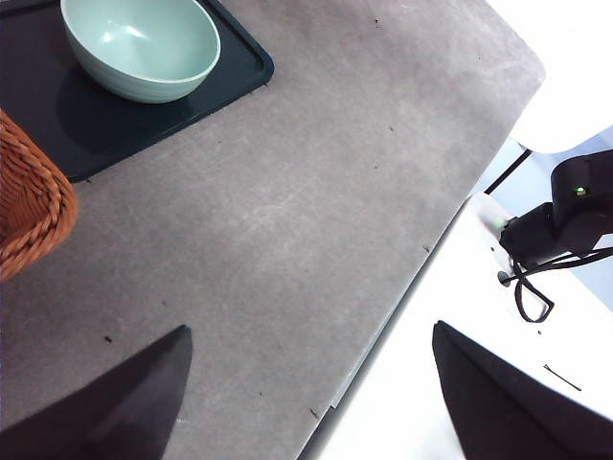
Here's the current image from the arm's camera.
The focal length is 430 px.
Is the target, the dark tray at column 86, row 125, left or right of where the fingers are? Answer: To grasp the dark tray at column 86, row 125, the jaws have to slide left.
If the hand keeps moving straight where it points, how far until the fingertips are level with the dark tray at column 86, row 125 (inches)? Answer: For the fingertips to be even with the dark tray at column 86, row 125, the arm must advance 9.9 in.
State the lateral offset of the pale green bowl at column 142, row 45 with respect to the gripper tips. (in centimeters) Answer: Laterally, the pale green bowl at column 142, row 45 lies away from the gripper tips by 16.1 cm left.
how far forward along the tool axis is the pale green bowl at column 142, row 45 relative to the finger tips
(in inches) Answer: Looking down the gripper's axis, the fingertips are behind the pale green bowl at column 142, row 45 by 13.3 in.
